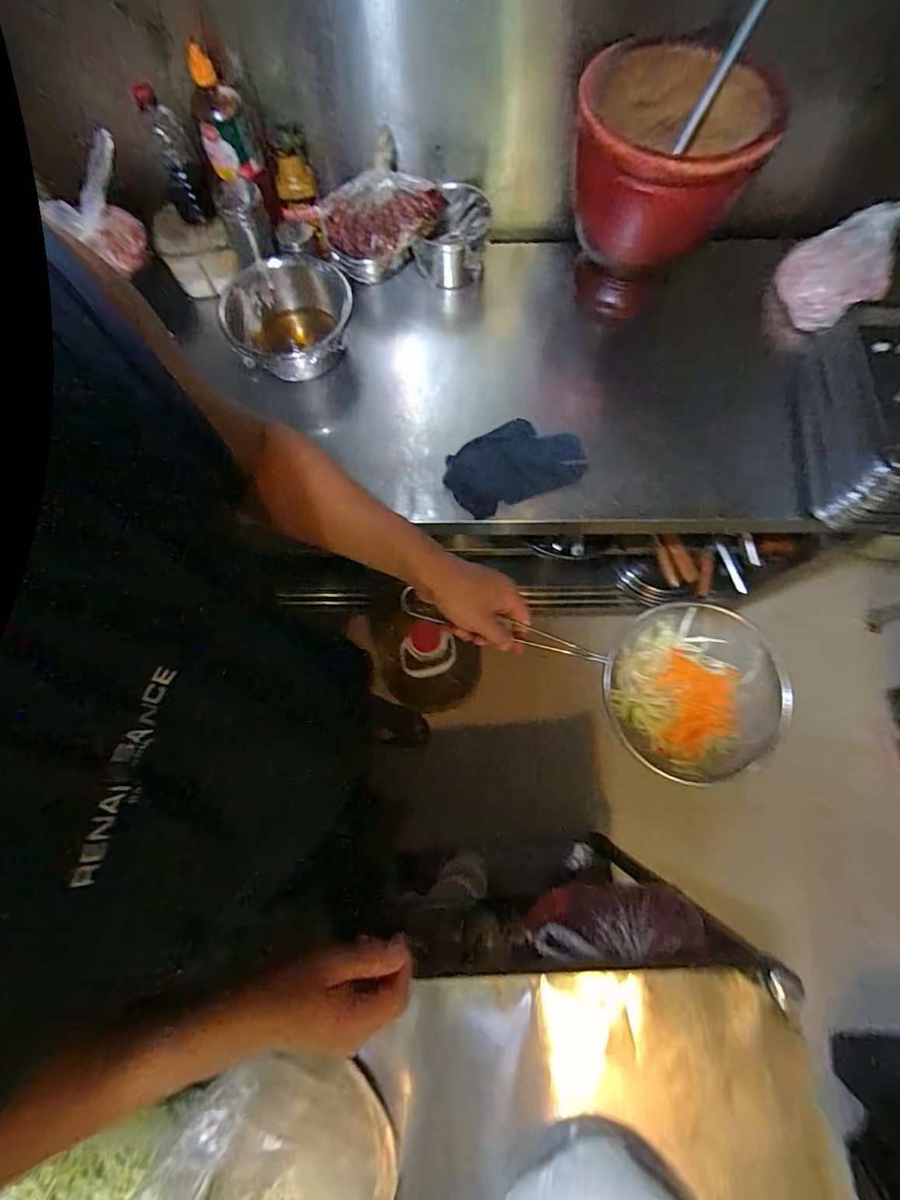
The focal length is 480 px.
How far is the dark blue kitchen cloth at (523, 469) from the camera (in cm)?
74.9
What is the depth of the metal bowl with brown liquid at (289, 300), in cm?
77.7
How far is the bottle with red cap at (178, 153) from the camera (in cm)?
70.7
